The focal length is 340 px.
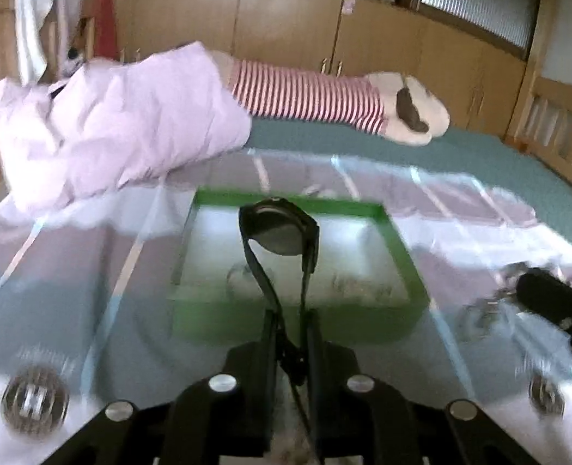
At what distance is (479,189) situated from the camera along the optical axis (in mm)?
788

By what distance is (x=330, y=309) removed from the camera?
0.32 meters

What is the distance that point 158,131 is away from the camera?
0.58m

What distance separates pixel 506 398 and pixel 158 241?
0.51 meters

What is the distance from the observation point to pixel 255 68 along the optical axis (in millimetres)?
997

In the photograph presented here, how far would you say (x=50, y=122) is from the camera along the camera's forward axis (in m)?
0.49

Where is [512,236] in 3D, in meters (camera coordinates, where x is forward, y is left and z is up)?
(0.627, -0.508, -0.008)

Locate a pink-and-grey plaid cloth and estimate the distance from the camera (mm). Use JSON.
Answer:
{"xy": [43, 279], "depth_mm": 356}

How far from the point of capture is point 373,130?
1032mm

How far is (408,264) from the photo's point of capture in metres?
0.40

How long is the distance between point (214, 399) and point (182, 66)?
2.561 ft

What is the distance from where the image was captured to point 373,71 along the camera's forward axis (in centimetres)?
122.0

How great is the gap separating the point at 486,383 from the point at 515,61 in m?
1.67

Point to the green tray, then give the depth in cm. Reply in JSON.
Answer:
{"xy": [367, 253], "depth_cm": 49.9}

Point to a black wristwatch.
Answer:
[280, 228]

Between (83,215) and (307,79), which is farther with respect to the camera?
(307,79)

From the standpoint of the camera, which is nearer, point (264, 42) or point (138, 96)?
point (138, 96)

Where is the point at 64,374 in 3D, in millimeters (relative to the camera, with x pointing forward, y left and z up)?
(265, 228, -145)

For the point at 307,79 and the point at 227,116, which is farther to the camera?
the point at 307,79

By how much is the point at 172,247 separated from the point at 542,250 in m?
0.76
